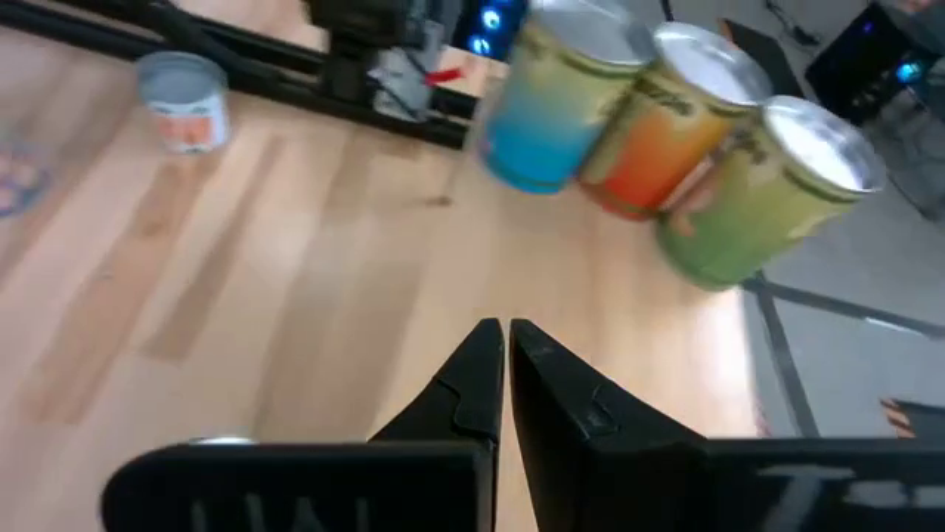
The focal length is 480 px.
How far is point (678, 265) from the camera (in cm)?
30.7
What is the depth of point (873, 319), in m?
1.907
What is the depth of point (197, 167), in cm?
42.0
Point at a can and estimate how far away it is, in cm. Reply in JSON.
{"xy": [799, 169], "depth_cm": 23.9}
